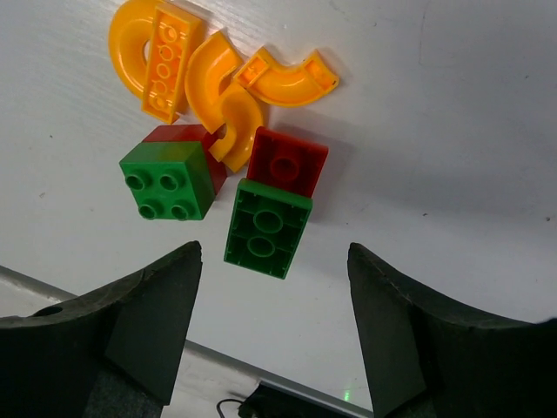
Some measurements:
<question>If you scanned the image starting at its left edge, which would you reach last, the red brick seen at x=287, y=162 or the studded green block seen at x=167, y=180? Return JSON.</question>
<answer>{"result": "the red brick"}</answer>
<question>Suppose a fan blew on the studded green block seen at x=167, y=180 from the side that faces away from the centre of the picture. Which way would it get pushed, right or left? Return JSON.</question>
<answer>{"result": "right"}</answer>
